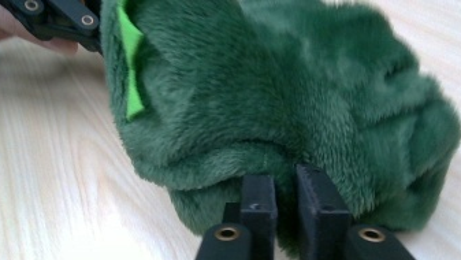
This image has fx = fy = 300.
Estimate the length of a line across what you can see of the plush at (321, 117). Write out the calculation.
Physical size ~ 12.5 cm
Opposite edges: (114, 117), (457, 117)
Apparent size = 457 - 114 = 343 px
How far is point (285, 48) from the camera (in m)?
0.098
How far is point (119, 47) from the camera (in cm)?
10.7
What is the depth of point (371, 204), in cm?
9.3
